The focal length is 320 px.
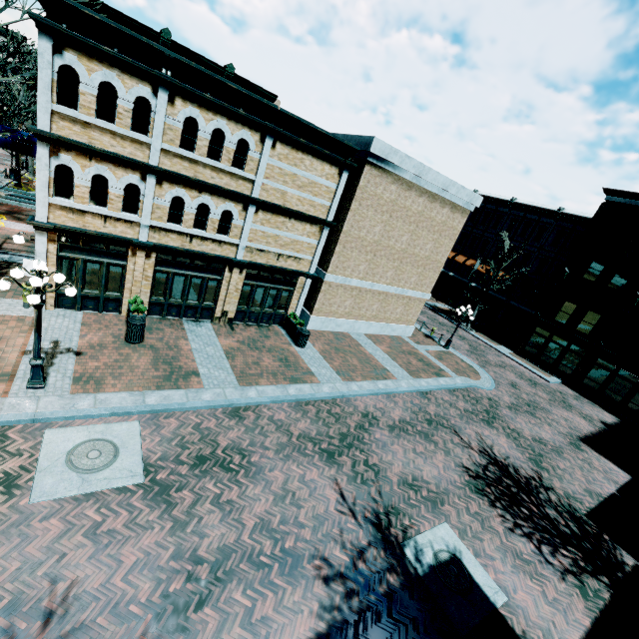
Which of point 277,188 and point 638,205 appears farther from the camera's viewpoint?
point 638,205

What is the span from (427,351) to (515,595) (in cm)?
1514

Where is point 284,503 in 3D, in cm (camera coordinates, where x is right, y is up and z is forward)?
(-93, -483, 838)

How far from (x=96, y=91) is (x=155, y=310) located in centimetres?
799

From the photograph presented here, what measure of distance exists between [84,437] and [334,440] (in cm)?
732

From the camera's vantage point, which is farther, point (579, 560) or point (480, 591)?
point (579, 560)

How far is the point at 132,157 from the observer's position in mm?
11203

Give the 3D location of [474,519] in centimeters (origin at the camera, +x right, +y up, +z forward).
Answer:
(490, -632, 1009)

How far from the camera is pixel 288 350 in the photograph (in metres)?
15.7

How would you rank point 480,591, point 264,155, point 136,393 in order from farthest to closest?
1. point 264,155
2. point 136,393
3. point 480,591

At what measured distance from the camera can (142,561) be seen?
626cm

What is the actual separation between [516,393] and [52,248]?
84.3ft

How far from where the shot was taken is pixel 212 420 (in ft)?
33.2

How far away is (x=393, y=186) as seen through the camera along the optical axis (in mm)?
17062

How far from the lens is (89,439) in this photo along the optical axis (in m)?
8.14

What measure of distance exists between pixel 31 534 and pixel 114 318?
8.81 metres

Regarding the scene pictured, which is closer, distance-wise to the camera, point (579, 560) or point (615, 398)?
point (579, 560)

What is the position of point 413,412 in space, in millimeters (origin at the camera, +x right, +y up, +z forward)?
(4328, -4282, 14656)

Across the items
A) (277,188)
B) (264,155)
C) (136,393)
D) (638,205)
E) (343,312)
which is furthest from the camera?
(638,205)

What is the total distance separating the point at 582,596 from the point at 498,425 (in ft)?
26.1

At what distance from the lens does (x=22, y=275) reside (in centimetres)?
759

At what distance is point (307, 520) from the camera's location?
26.8 ft

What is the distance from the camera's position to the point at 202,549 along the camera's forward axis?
679 centimetres
